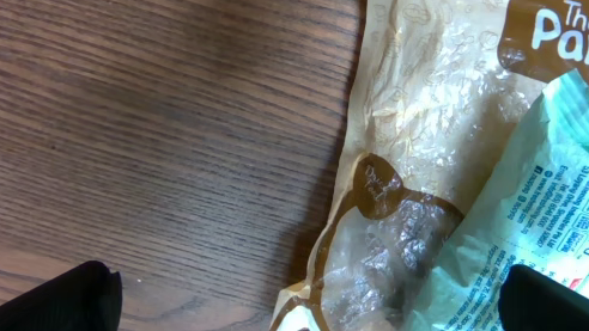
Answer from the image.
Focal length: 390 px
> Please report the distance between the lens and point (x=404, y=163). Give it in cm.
approximately 12.7 cm
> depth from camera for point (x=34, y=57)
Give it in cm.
approximately 15.0 cm
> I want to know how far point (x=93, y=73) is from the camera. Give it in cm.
approximately 15.1 cm
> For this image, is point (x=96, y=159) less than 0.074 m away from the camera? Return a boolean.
false
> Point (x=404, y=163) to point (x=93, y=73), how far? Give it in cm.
approximately 12.2 cm
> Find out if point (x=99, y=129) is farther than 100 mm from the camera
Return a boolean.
true
